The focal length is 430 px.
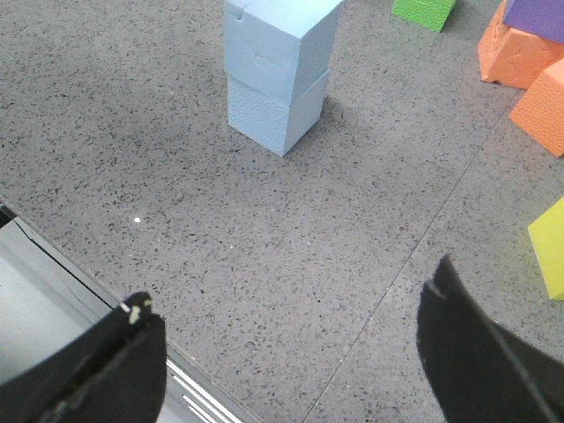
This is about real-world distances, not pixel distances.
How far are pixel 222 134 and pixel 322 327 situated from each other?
0.606 ft

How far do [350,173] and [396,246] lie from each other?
7.4 cm

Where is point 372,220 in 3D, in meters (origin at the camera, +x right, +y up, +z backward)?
(0.074, -0.015, -0.345)

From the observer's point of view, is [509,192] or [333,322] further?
[509,192]

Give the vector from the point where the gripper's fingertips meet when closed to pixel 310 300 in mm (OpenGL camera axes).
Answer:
(19, -37, -188)

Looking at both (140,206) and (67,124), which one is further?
(67,124)

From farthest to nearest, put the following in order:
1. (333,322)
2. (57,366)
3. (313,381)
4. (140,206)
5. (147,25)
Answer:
(147,25) → (140,206) → (333,322) → (313,381) → (57,366)

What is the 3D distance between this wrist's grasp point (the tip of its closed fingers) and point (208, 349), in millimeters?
181

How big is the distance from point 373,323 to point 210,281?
0.382 feet

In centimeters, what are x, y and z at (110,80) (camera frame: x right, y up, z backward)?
(-15.5, 11.1, -40.1)

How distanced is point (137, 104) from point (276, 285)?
0.682 ft

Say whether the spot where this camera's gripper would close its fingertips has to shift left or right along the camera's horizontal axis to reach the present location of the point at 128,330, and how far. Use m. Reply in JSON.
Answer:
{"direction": "left", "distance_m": 0.036}

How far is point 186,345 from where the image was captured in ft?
0.918

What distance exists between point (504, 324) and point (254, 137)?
23.9cm

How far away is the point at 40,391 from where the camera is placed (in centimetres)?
7.1

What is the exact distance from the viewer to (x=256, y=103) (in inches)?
13.50

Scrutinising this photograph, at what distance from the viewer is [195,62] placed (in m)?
0.426

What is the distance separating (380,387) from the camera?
0.277m

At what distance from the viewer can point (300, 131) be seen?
37.1 cm

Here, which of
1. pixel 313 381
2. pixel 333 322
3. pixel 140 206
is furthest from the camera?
pixel 140 206

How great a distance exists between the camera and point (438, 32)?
49.1 centimetres

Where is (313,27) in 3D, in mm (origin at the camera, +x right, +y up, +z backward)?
(22, 113, -283)

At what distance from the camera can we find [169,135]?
373 millimetres

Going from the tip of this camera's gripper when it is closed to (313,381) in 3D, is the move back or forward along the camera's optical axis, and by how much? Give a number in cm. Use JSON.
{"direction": "forward", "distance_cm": 15.9}

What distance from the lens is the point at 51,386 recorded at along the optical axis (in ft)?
0.237

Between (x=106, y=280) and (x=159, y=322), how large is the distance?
0.672 ft

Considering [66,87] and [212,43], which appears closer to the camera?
[66,87]
